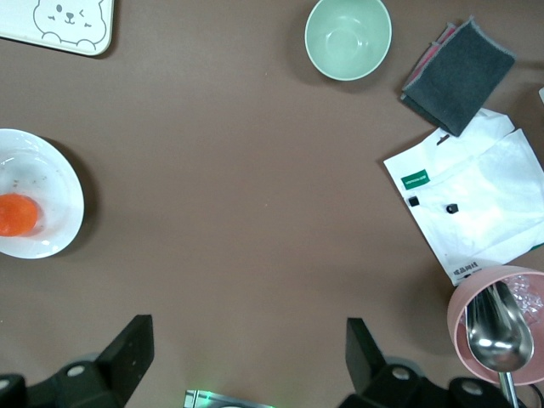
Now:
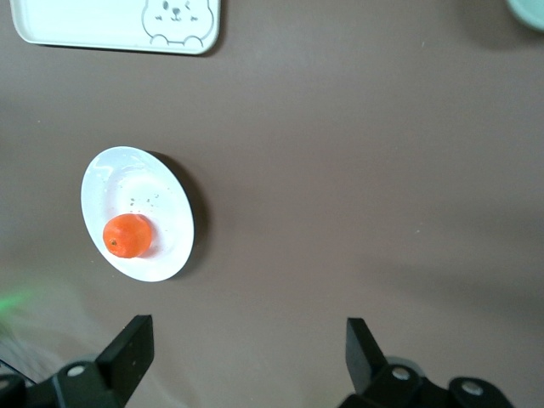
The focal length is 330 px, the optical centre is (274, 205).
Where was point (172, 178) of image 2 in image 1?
[64, 161]
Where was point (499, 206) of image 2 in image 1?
[316, 187]
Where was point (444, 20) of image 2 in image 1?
[279, 60]
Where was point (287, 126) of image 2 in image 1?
[169, 123]
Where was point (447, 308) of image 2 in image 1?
[287, 262]
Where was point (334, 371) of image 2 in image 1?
[208, 322]
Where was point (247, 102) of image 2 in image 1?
[135, 101]
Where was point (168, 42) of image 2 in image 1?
[61, 41]
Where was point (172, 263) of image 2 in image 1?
[58, 242]
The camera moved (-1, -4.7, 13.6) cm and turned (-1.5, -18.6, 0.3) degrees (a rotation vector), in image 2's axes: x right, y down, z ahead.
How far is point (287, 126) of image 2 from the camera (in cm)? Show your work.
Same point in image 1: (169, 123)
Lens distortion: small
Without the rotation = (169, 123) rotated by (1.5, 18.6, -0.3) degrees = (279, 118)
Disparity in x = 279 - 287 = -8 px, too small to triangulate
Depth ≈ 43.0 cm
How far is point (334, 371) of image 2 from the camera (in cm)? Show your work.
Same point in image 1: (208, 322)
Lens distortion: small
Without the rotation = (208, 322) rotated by (1.5, 18.6, -0.3) degrees = (317, 311)
Disparity in y = 311 - 371 = -60 px
Pixels from centre = 311 - 205 = 106 px
Depth = (focal length · move down - pixels from centre · move ahead) / disparity = (330 · (-4.7) - 106 · 13.6) / (-60) = (-1551 - 1441.6) / (-60) = -2992.6 / (-60) = 49.9 cm
